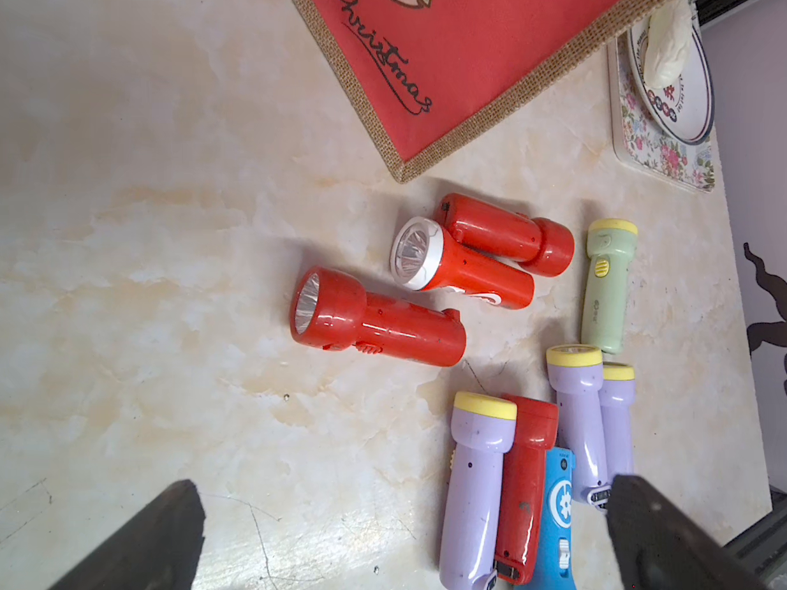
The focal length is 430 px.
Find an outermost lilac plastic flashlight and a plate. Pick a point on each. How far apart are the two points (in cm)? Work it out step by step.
Outermost lilac plastic flashlight: pixel (483, 418), depth ≈ 29.7 cm
Plate: pixel (679, 104), depth ≈ 58.4 cm
Offset across the image ≈ 44.5 cm
Depth offset = 58.4 - 29.7 = 28.7 cm
Total distance = sqrt(offset across the image^2 + depth offset^2) = sqrt(44.5^2 + 28.7^2) = 53.0 cm
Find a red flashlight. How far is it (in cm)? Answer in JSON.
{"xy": [534, 242], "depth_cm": 35.4}
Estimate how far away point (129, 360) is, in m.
0.225
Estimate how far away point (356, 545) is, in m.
0.278
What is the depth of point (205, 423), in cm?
24.0
